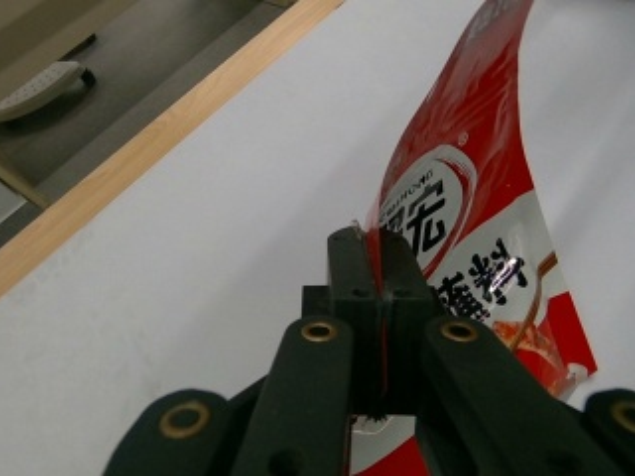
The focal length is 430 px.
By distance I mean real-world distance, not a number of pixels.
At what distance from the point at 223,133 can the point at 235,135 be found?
0.015 m

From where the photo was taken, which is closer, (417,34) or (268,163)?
(268,163)

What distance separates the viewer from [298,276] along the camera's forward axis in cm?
31.2

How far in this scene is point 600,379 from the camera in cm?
23.1

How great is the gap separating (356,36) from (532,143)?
0.732 ft

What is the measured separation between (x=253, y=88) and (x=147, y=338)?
0.877 feet

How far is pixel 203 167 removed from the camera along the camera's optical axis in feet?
1.305

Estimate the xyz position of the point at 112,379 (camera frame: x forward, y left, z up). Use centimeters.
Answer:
(30.5, 14.6, -10.1)

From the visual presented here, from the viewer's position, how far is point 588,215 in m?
0.282

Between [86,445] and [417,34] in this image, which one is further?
[417,34]

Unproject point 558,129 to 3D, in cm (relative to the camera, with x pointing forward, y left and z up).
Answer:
(32.4, -18.3, 8.2)

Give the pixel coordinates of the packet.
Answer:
[475,229]

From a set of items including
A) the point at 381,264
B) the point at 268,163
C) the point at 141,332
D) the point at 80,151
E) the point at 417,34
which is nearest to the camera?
the point at 381,264

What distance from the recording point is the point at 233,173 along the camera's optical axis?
1.260 feet

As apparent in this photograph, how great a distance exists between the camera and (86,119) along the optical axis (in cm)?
159.1

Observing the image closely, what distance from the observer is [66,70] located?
161.7 centimetres

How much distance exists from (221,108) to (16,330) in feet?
0.884

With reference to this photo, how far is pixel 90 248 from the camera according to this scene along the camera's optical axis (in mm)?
377
